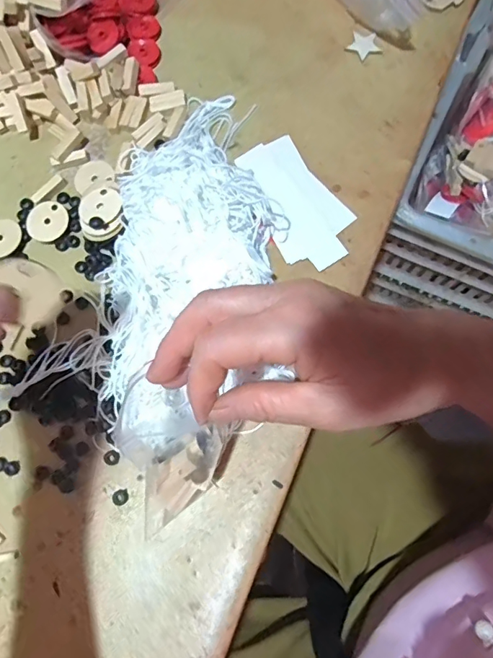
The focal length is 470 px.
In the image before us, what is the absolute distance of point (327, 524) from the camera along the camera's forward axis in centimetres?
44.6

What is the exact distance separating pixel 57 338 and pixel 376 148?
0.293 meters

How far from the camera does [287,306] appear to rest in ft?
0.652

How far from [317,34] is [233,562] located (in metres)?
0.425

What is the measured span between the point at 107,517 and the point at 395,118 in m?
0.374

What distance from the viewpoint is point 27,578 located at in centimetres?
31.3

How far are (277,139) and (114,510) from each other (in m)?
0.309

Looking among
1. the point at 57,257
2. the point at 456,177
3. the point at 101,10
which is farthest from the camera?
the point at 456,177

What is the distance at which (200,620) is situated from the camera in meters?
0.294

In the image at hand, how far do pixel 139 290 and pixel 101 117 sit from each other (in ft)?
0.581

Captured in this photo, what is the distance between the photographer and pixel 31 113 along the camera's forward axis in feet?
1.304

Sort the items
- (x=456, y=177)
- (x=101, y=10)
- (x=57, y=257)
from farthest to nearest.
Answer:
(x=456, y=177) > (x=101, y=10) > (x=57, y=257)

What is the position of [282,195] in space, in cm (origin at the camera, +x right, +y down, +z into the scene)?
(2.8, -10.5, 36.4)

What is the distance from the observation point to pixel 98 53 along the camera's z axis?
40.6 cm

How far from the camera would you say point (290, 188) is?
1.195 ft

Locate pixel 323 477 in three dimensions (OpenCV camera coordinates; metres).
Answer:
(0.073, 0.140, 0.438)

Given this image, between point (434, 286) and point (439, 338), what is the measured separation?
38.8 centimetres

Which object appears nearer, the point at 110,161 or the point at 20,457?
the point at 20,457

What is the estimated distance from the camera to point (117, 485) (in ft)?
1.065

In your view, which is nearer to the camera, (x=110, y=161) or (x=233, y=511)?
(x=233, y=511)

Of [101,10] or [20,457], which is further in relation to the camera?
[101,10]

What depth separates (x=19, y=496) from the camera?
1.076ft

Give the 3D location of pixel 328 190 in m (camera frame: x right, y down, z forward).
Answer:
(0.064, -0.109, 0.365)
